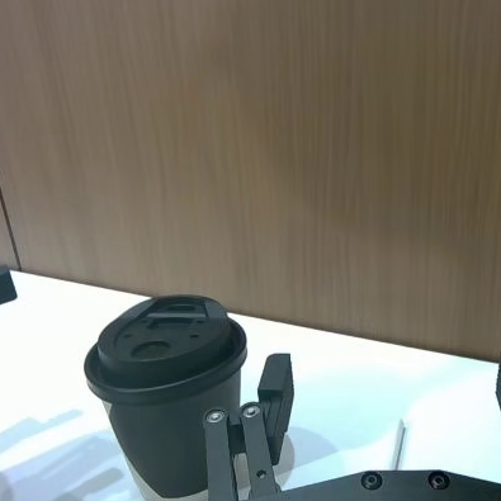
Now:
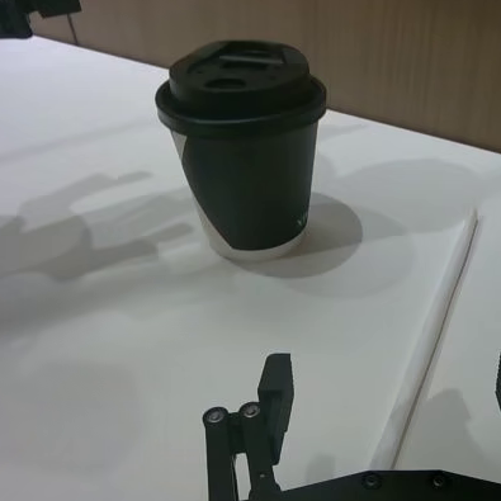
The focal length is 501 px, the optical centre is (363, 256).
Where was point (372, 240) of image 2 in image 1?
[303, 464]
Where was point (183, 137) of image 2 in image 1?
[112, 404]
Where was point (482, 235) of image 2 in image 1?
[410, 443]
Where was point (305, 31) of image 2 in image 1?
[235, 253]
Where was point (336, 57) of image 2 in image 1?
[265, 274]
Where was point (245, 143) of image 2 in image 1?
[170, 405]
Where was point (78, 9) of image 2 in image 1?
[14, 297]
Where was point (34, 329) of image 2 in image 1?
out of view
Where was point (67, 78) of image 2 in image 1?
[4, 307]
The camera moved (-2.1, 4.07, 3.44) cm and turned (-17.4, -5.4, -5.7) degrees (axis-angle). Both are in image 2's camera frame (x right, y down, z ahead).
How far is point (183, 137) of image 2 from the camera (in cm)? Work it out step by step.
Same point in image 1: (112, 404)
Lens distortion: small
Corrected for the turn = (112, 404) rotated by (17.4, 5.4, 5.7) degrees = (171, 224)
Disparity in y = 224 - 137 = 87 px
Pixels from centre = 224 - 256 = -32 px
Depth = (focal length · move down - pixels from centre · move ahead) / disparity = (501 · 4.07 - (-32) · 3.44) / 87 = (2039.07 - (-110.08)) / 87 = 2149.15 / 87 = 24.7 cm
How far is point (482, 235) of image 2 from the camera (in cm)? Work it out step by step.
Same point in image 1: (410, 443)
Lens distortion: small
Corrected for the turn = (410, 443) rotated by (17.4, 5.4, 5.7) degrees = (443, 290)
Disparity in y = 290 - 235 = 55 px
Pixels from centre = 290 - 256 = 34 px
Depth = (focal length · move down - pixels from centre · move ahead) / disparity = (501 · 4.07 - 34 · 3.44) / 55 = (2039.07 - 116.96) / 55 = 1922.11 / 55 = 34.9 cm
